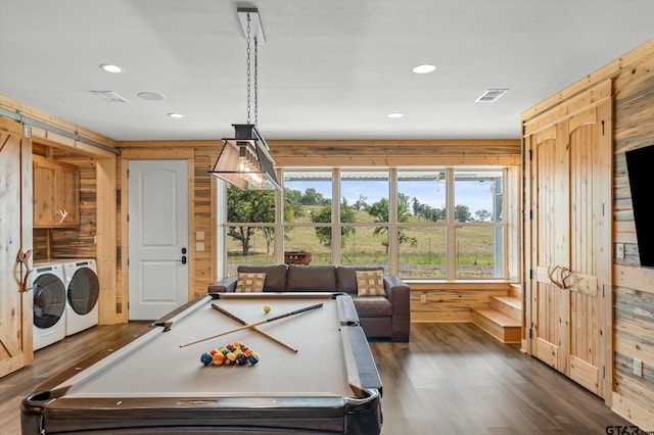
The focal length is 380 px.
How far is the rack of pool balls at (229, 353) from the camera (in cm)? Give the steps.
Endpoints: (200, 356), (258, 355)
Actual size: about 25.9 cm
Apparent size = sqrt((258 - 200)^2 + (356 - 355)^2) = 58 px
Distance = focal length * actual size / apparent size = 380 * 25.9 / 58 = 169.7 cm
